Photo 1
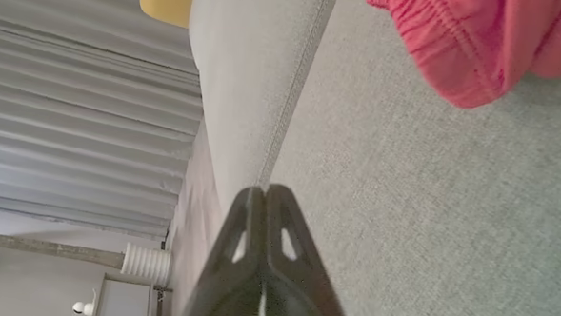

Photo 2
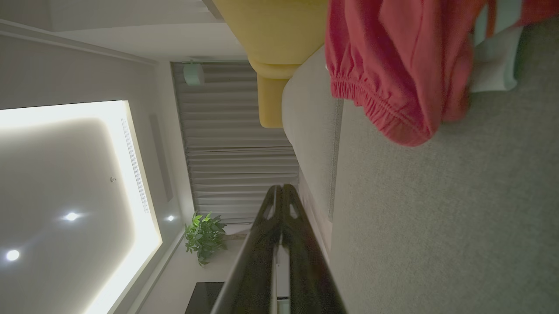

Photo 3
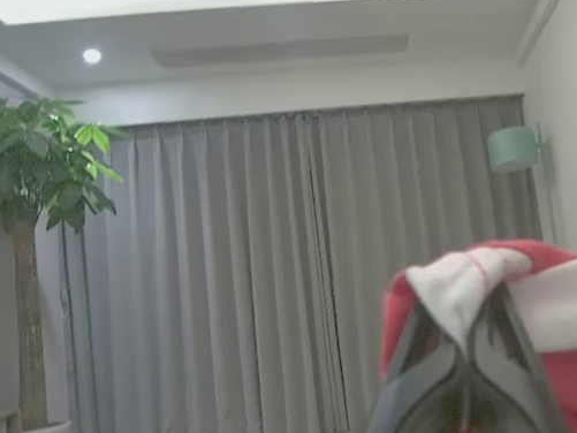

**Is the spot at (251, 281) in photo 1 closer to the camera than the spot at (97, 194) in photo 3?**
Yes.

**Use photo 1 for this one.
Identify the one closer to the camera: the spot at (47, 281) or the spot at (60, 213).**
The spot at (47, 281).

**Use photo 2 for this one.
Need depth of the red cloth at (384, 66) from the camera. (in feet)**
0.4 ft.

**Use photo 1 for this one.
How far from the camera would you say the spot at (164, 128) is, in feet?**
12.5 ft.

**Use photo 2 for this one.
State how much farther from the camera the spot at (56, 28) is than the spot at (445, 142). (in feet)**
4.5 ft.

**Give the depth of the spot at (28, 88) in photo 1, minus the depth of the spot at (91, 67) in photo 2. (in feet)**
4.4 ft.

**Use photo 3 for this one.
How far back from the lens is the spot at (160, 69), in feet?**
12.7 ft.

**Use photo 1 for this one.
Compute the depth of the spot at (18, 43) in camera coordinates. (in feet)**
11.1 ft.

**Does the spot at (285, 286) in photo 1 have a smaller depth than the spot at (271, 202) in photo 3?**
Yes.

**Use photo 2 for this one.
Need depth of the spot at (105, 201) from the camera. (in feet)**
8.0 ft.

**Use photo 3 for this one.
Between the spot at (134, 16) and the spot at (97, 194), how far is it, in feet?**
3.1 ft.

